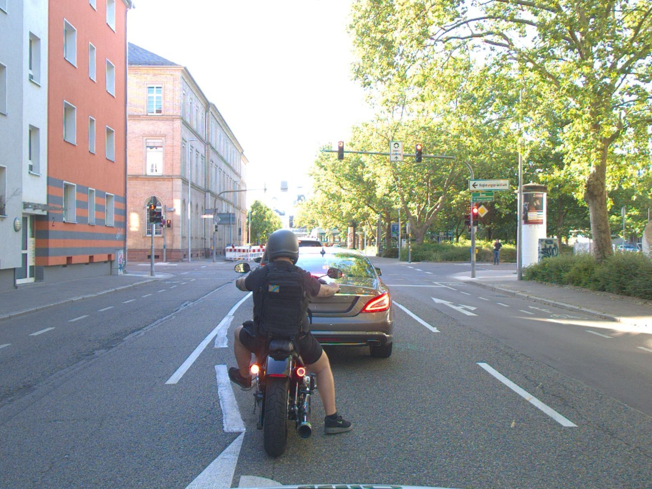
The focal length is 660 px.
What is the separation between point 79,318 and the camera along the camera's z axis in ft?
44.3

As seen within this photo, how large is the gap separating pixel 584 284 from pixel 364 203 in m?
55.4

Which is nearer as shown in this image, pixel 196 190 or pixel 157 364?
pixel 157 364

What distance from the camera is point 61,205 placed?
22725mm

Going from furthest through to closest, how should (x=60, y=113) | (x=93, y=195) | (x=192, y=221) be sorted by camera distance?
(x=192, y=221) → (x=93, y=195) → (x=60, y=113)

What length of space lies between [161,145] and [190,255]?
801cm

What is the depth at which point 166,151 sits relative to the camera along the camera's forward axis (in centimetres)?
4793

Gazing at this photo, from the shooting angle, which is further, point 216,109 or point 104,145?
point 216,109

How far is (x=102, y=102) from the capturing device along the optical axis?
90.0 ft

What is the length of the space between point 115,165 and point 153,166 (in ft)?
63.9

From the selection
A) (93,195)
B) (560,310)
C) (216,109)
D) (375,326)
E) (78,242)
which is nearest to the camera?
(375,326)

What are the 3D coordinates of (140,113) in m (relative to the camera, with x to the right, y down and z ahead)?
(-13.58, -9.12, 47.86)

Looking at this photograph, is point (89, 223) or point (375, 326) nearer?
point (375, 326)

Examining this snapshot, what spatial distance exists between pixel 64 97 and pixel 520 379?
20.2 meters

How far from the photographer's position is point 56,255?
879 inches

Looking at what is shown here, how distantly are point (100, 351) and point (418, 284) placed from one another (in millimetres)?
16948

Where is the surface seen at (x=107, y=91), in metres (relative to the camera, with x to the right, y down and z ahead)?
(-9.37, -6.25, 27.97)

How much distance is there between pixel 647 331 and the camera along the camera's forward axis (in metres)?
12.4

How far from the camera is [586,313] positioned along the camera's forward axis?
1575 cm

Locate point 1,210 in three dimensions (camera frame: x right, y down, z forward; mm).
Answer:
(-9059, -913, 18194)

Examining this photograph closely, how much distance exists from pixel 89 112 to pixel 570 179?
59.3 ft

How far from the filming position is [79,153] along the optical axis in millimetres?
24610

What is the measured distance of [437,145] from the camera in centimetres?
5092
